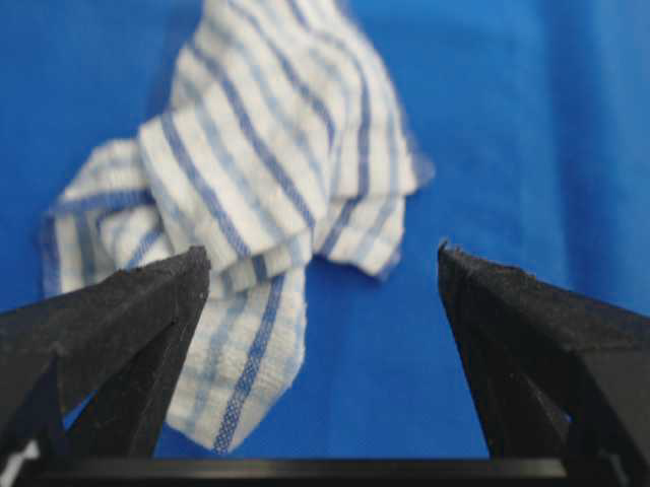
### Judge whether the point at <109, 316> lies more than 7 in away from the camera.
No

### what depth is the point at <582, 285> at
It's roughly 10.2 in from the lens.

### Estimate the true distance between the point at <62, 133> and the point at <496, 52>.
~7.8 in

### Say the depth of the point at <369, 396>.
Close to 9.7 in.

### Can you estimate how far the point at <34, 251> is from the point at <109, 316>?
The distance is about 6.3 in.

